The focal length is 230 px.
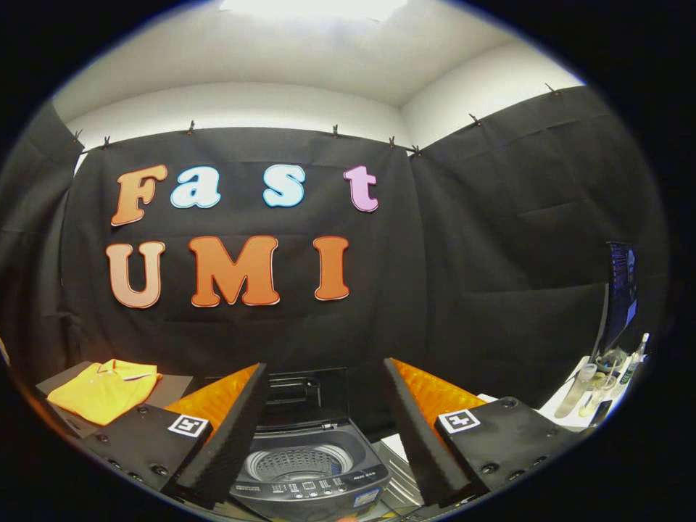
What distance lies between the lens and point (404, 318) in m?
1.202

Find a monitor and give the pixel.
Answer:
[619,298]

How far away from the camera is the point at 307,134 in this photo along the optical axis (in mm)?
1150

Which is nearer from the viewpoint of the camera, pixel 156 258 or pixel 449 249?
pixel 156 258

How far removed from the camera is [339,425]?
522 mm

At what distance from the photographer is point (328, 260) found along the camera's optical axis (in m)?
1.069

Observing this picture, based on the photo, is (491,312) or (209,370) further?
(491,312)

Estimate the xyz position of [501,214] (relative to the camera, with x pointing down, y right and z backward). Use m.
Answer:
(-0.269, 0.789, -0.978)

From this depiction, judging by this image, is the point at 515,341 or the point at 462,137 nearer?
the point at 515,341

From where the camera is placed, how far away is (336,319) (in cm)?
104.6

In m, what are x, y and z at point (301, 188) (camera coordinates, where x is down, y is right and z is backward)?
(-0.411, -0.219, -1.079)

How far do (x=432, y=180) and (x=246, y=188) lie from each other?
42.55 inches

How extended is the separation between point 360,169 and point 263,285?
88.9 cm

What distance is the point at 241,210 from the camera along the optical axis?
93.4cm

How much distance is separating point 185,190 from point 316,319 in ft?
3.014

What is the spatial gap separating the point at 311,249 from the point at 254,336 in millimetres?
506

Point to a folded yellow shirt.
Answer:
(104, 391)

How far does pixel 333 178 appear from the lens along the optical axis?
1161 mm

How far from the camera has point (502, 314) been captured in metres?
0.925

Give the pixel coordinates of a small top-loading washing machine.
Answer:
(308,467)
